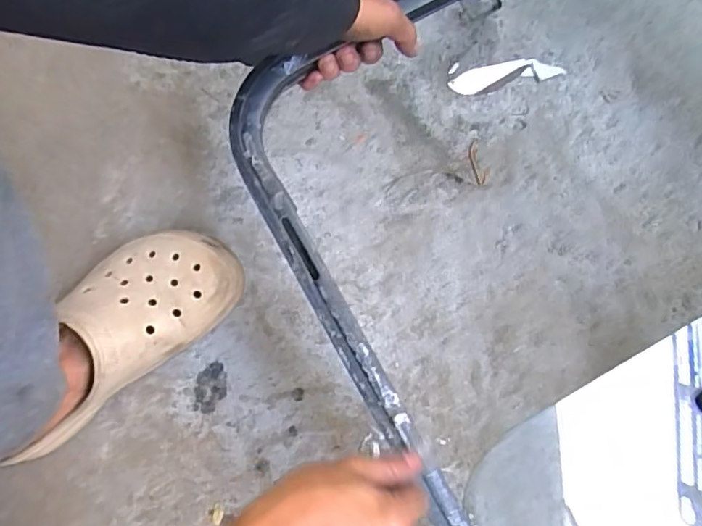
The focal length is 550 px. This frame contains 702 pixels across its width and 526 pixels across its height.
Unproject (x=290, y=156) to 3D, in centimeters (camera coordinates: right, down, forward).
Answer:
(-5.9, -10.4, 54.1)

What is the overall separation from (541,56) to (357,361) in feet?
1.225

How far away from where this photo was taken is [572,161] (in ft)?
1.754

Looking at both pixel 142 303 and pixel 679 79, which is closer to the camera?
pixel 142 303

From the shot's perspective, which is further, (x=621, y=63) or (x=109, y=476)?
(x=621, y=63)

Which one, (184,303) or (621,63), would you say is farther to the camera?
(621,63)

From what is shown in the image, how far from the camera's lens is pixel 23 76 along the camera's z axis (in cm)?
55.7

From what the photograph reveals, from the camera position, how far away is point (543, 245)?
515 millimetres

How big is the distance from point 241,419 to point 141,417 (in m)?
0.088

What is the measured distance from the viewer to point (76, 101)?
1.831 ft

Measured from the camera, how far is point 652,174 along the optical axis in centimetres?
52.5

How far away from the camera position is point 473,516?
0.393 metres

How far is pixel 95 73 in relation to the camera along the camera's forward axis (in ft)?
1.808

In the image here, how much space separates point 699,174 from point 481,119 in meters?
0.211

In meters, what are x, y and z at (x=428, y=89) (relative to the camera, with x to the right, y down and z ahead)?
(0.077, -0.172, 0.550)

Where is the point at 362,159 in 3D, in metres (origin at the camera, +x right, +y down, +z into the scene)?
(0.011, -0.099, 0.532)

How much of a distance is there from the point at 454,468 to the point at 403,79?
368 mm

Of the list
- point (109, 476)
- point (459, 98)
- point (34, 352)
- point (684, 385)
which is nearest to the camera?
point (34, 352)

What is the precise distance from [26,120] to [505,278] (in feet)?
1.633

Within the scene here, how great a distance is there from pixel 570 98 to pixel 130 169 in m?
0.439

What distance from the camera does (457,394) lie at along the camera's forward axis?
48.7 centimetres

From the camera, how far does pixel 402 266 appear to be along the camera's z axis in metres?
0.512

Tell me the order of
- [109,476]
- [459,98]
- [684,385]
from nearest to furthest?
1. [684,385]
2. [109,476]
3. [459,98]
